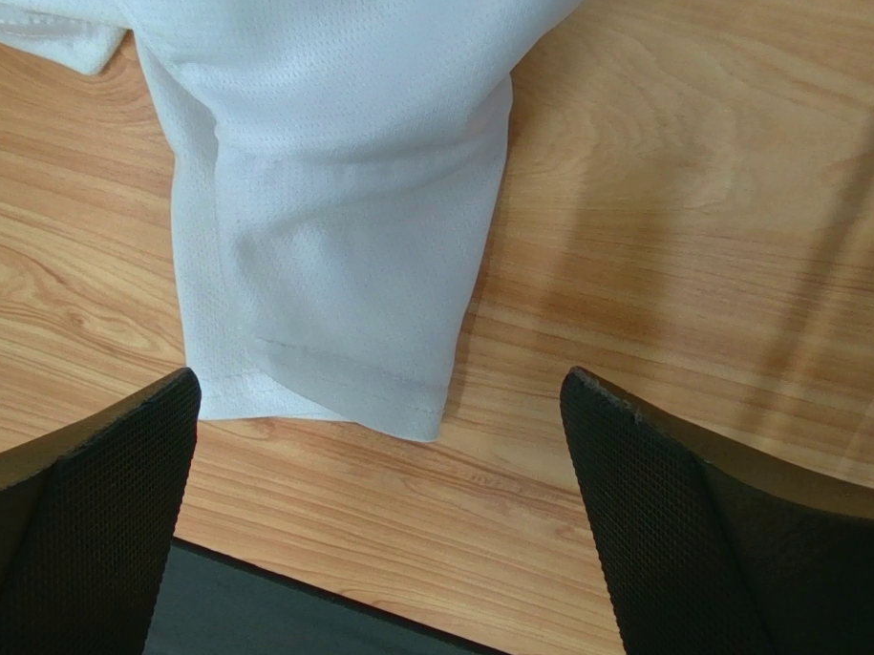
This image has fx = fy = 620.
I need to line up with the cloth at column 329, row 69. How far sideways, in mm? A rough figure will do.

About 11mm left, I think.

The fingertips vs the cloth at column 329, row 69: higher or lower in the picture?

The fingertips are lower in the picture.

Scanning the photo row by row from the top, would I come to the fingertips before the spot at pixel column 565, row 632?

Yes.

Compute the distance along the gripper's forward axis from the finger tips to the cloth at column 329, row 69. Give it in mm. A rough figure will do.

35mm in the pointing direction.

